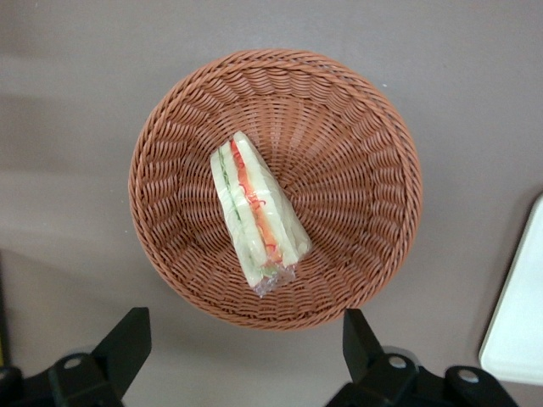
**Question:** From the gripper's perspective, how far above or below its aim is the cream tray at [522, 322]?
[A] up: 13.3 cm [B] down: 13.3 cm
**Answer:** B

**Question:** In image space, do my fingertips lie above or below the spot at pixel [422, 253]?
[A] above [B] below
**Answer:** B

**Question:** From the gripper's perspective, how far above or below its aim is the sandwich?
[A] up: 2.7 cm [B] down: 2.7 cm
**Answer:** A

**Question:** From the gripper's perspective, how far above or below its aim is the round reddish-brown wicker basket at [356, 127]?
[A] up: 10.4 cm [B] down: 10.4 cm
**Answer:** A

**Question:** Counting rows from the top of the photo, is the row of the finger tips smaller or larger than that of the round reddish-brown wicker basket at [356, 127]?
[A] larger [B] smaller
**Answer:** A

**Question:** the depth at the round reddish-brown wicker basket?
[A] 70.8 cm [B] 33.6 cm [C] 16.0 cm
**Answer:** B

